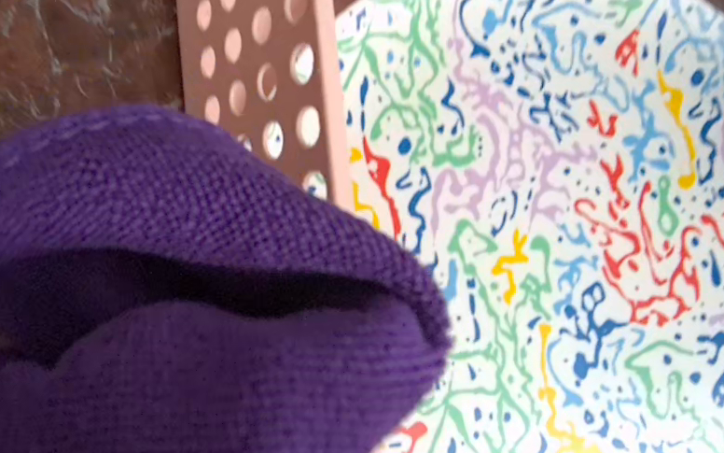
The spot at pixel (x=700, y=233) is at a depth of 280 millimetres.
The spot at pixel (x=224, y=13) is at a depth of 179 millimetres.
The spot at pixel (x=195, y=89) is at a depth of 196 millimetres.
The spot at pixel (x=492, y=343) is at a depth of 246 millimetres.
The spot at pixel (x=368, y=311) is at a depth of 88 millimetres.
